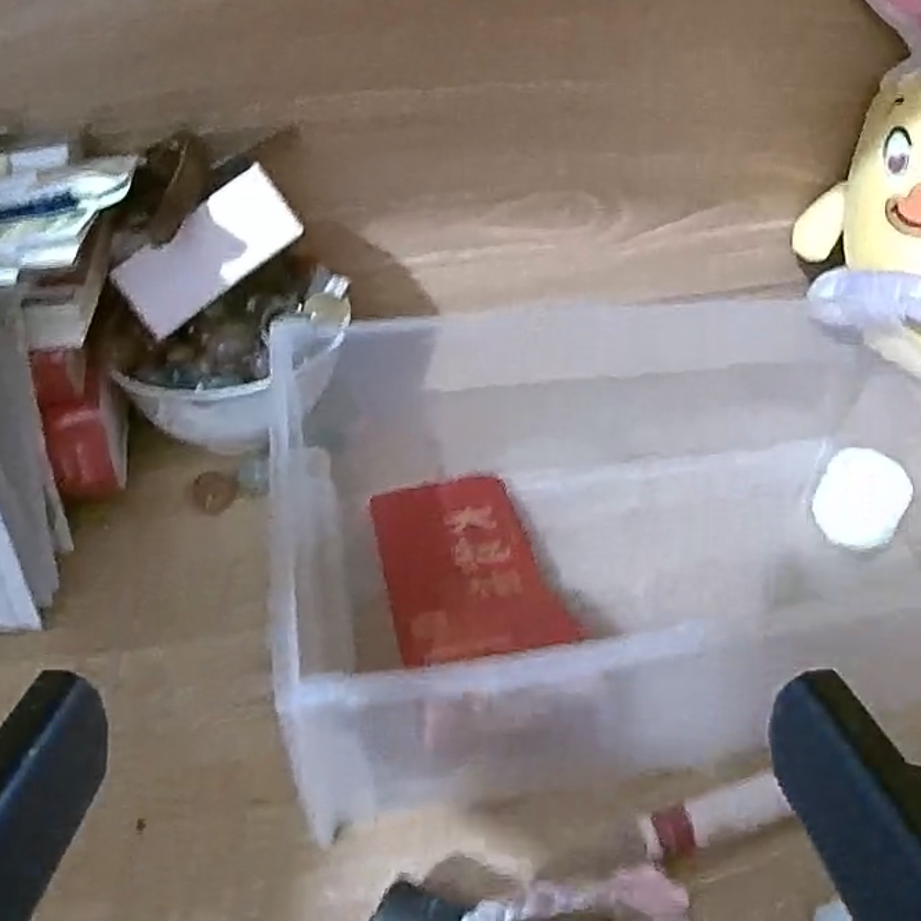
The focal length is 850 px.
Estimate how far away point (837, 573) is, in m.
0.307
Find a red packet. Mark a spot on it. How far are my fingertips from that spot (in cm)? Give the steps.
Where the fingertips would meet: pixel (437, 664), depth ≈ 13.1 cm
Red packet: pixel (460, 568), depth ≈ 29.8 cm
Forward = object depth - fingertip depth = 29.8 - 13.1 = 16.7 cm
Right of the fingertips ≈ 0.8 cm
Down from the fingertips ≈ 0.9 cm
Straight-line distance = √(forward² + right² + down²) = √(16.7² + 0.8² + 0.9²) = 16.7 cm
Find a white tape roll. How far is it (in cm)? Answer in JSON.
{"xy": [858, 499], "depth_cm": 30.6}
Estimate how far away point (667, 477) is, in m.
0.355
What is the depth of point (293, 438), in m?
0.255
